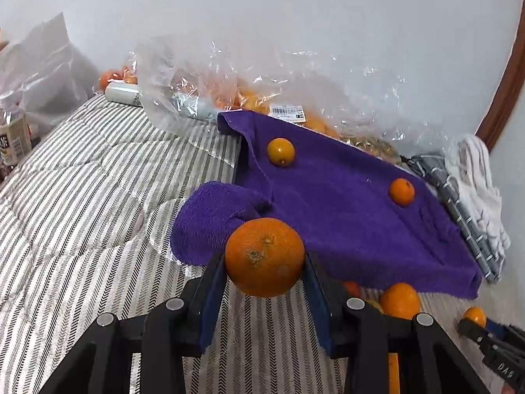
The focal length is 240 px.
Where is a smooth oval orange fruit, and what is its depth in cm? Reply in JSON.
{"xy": [264, 253], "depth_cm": 10.3}
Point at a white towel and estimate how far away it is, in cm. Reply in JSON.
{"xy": [467, 165], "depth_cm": 36.7}
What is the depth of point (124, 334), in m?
0.061
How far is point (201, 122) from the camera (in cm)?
30.5
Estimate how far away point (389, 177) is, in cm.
34.7
